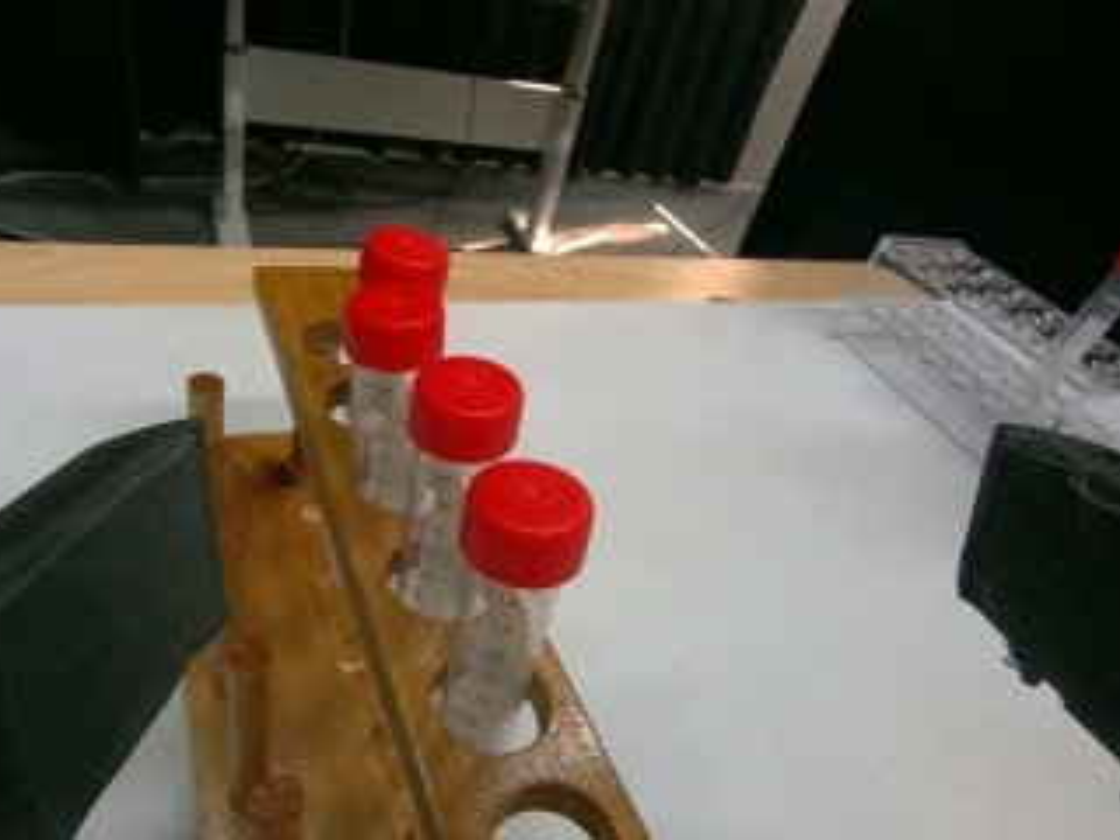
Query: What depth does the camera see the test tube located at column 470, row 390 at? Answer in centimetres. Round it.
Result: 14 centimetres
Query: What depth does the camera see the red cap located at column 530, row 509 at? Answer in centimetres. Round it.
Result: 12 centimetres
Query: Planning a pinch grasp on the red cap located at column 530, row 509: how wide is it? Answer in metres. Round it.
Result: 0.02 metres
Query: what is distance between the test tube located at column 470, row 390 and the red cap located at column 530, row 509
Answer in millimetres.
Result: 30 millimetres
